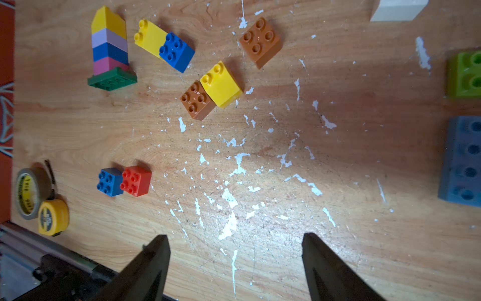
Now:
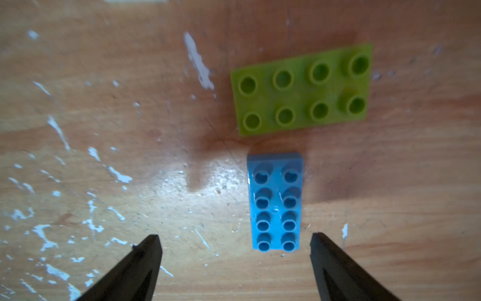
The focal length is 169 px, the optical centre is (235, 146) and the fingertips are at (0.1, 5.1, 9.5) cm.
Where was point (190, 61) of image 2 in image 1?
[416, 52]
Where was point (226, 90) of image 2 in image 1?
[440, 70]
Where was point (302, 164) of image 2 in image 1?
out of view
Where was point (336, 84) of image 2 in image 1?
out of view
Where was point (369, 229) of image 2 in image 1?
out of view
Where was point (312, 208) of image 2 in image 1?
out of view
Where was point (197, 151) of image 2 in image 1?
[400, 111]
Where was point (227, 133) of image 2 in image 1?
[434, 99]
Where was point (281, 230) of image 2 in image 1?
out of view
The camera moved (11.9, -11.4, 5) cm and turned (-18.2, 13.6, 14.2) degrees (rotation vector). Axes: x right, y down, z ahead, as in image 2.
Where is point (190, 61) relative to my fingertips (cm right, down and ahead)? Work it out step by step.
Same point in image 1: (416, 52)
Lens distortion: small
Corrected for the turn = (416, 52) rotated by (18.2, -13.6, -14.2) degrees = (348, -49)
Shift in x = 348 - 190 = 158 px
Pixels from centre = 348 - 235 = 113 px
Depth = (focal length × move right - pixels from centre × move ahead) / shift = (169 × 11.9 - 113 × 5) / 158 = (2011.1 - 565) / 158 = 1446.1 / 158 = 9.2 cm
Right of the camera ≈ -2.4 cm
Down from the camera ≈ -4.3 cm
From the fingertips = (right, down, depth) - fingertips = (-2.4, -4.3, 9.2) - (0.1, 5.1, 9.5) = (-2.5, -9.4, -0.3) cm
Would the fingertips close on that exact spot? no
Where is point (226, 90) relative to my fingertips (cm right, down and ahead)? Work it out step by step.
Same point in image 1: (440, 70)
Lens distortion: small
Corrected for the turn = (440, 70) rotated by (18.2, -13.6, -14.2) degrees = (367, -27)
Shift in x = 367 - 226 = 141 px
Pixels from centre = 367 - 235 = 132 px
Depth = (focal length × move right - pixels from centre × move ahead) / shift = (169 × 11.9 - 132 × 5) / 141 = (2011.1 - 660) / 141 = 1351.1 / 141 = 9.6 cm
Right of the camera ≈ -0.5 cm
Down from the camera ≈ -3.0 cm
From the fingertips = (right, down, depth) - fingertips = (-0.5, -3.0, 9.6) - (0.1, 5.1, 9.5) = (-0.6, -8.1, 0.1) cm
Would the fingertips close on that exact spot? no
